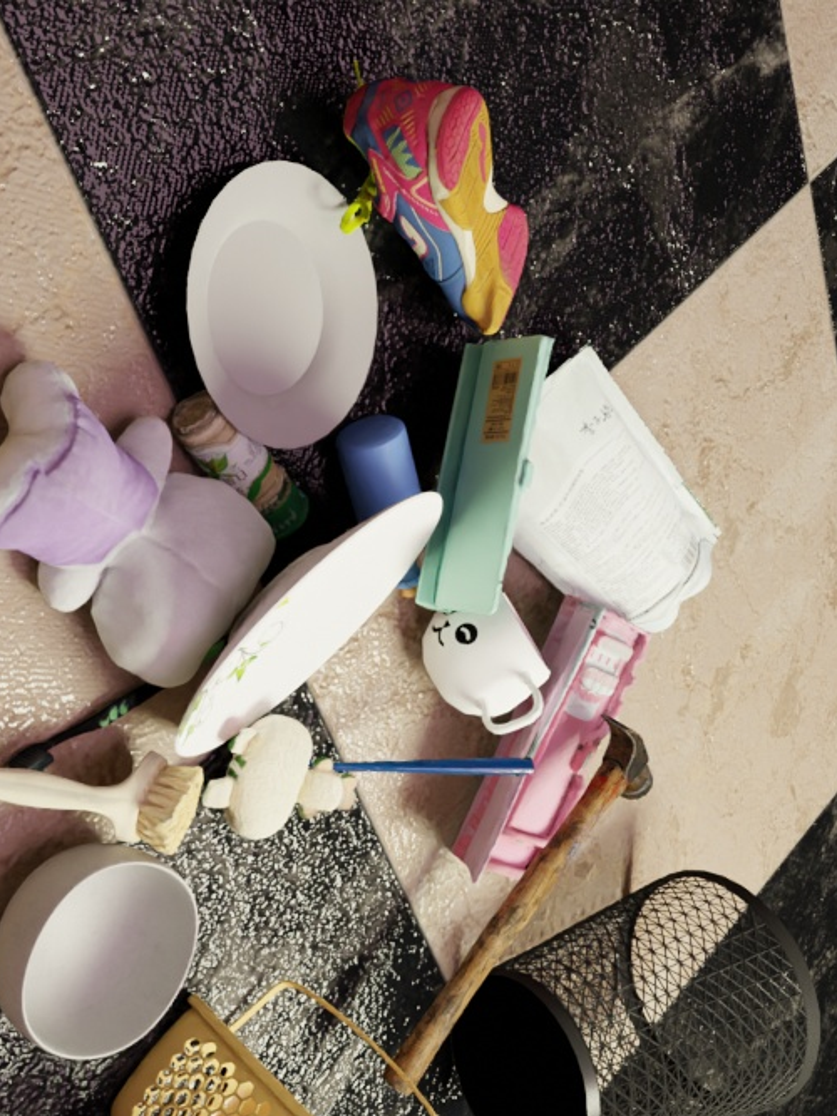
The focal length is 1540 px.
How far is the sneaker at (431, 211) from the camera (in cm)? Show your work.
Opposite edges: (475, 89), (475, 327)
Actual size parallel to the image plane ≈ 15.5 cm
Size in pixels = 327 − 89 = 238 px
Depth = focal length × actual size ÷ size in pixels = 1540 × 15.5 ÷ 238 = 100.3 cm
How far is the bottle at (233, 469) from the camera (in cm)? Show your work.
Opposite edges: (174, 406), (303, 523)
Actual size parallel to the image plane ≈ 10.9 cm
Size in pixels = √((303 − 174)² + (523 − 406)²) = 174 px
Depth = focal length × actual size ÷ size in pixels = 1540 × 10.9 ÷ 174 = 96.5 cm
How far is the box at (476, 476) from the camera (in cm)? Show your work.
Opposite edges: (511, 337), (455, 613)
Actual size parallel to the image plane ≈ 19.2 cm
Size in pixels = √((511 − 455)² + (613 − 337)²) = 282 px
Depth = focal length × actual size ÷ size in pixels = 1540 × 19.2 ÷ 282 = 104.9 cm
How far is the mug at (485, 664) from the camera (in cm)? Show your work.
Opposite edges: (435, 613), (501, 736)
Actual size parallel to the image plane ≈ 10.2 cm
Size in pixels = √((501 − 435)² + (736 − 613)²) = 140 px
Depth = focal length × actual size ÷ size in pixels = 1540 × 10.2 ÷ 140 = 112.2 cm
